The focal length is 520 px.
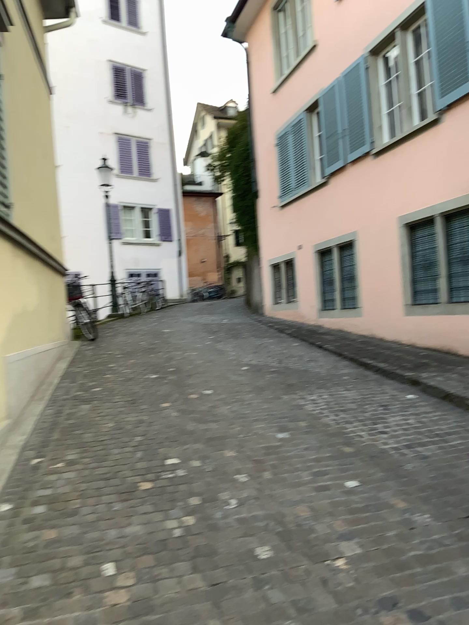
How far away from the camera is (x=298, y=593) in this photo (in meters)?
2.21

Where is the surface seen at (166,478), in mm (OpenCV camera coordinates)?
(-442, 1071, 3338)

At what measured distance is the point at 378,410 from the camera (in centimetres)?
466

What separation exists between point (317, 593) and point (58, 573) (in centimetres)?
116

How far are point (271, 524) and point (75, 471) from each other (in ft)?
4.67

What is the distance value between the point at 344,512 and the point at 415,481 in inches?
25.2

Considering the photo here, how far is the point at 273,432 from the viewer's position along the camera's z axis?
4.15 meters

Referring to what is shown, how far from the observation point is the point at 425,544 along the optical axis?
2.57m

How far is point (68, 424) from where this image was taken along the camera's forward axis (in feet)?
14.2

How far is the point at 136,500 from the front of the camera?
3043mm

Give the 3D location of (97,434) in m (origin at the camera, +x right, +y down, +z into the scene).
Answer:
(-1.09, 0.98, 4.13)

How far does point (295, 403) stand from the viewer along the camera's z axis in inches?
195

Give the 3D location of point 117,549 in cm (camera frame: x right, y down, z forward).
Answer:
(-58, 116, 255)

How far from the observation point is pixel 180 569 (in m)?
2.39

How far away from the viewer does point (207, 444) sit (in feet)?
12.8
